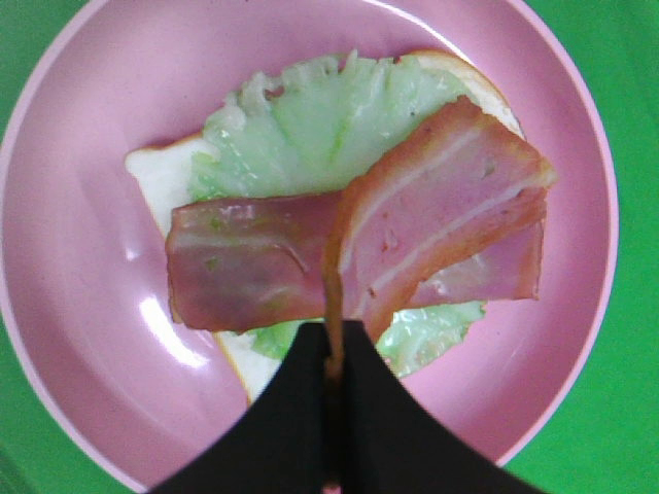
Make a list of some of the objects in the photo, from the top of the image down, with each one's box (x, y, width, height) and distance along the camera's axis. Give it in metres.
- pink plate: [0, 0, 618, 490], 0.180 m
- white bread slice: [126, 48, 397, 352], 0.169 m
- green lettuce leaf: [188, 51, 295, 326], 0.170 m

